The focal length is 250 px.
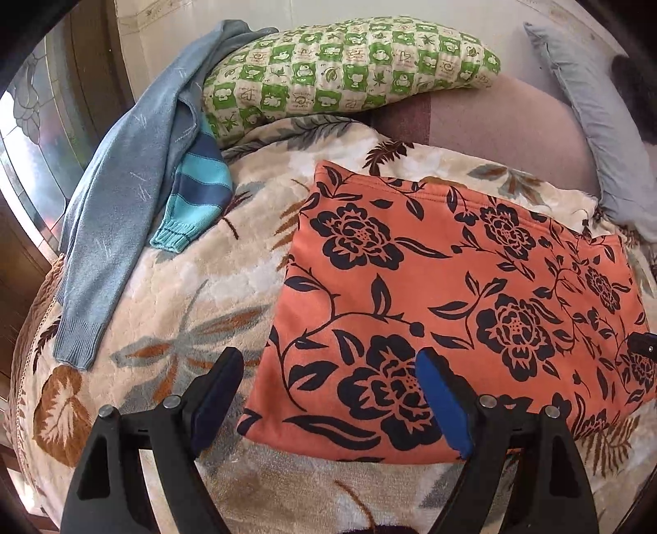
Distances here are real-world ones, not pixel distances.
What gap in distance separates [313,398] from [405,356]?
0.200 ft

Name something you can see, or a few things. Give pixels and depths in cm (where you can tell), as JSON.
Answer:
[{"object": "cream leaf-patterned blanket", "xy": [197, 296], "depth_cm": 20.2}, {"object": "pale blue pillow", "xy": [596, 123]}, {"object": "teal striped knit", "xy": [201, 193], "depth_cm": 28.4}, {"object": "grey-blue sweater", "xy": [123, 197], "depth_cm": 24.2}, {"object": "mauve cushion", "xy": [505, 123], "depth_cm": 31.1}, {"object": "green checked pillow", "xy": [349, 66], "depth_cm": 25.6}]

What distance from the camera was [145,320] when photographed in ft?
0.615

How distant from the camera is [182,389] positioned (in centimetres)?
15.0

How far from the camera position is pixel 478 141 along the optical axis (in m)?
0.348

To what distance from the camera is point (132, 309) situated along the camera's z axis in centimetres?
19.6

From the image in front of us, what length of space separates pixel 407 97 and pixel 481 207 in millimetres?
232

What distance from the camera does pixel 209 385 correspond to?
0.079 metres

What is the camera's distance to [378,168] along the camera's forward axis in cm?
30.1

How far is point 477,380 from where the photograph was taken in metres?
0.132

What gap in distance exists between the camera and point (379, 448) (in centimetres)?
10.9

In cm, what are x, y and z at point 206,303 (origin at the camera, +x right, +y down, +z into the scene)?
(-10.4, 1.8, 19.9)

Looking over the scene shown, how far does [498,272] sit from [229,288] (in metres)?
0.236

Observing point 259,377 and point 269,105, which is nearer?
point 259,377

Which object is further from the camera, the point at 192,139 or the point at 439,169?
the point at 439,169

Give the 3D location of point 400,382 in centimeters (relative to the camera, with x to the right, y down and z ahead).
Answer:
(4.2, 5.8, 13.4)

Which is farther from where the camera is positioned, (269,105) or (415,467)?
(269,105)

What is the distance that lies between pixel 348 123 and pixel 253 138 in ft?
0.487
